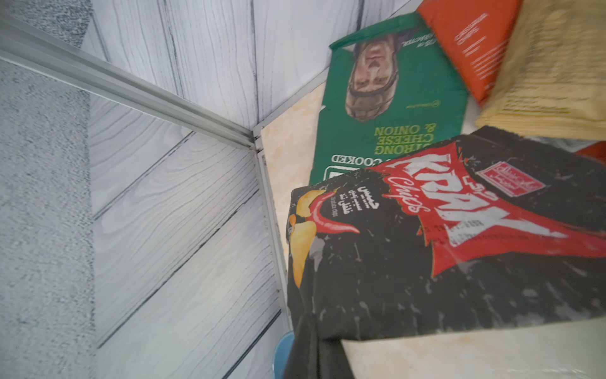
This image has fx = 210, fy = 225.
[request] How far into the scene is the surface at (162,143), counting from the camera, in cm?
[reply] roughly 33 centimeters
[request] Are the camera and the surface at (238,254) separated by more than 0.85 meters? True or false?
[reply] false
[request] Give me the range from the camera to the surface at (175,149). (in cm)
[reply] roughly 34 centimeters
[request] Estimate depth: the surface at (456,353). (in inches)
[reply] roughly 9 inches
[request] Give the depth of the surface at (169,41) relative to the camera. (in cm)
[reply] roughly 26 centimeters
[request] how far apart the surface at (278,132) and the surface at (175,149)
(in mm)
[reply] roughly 170 millimeters
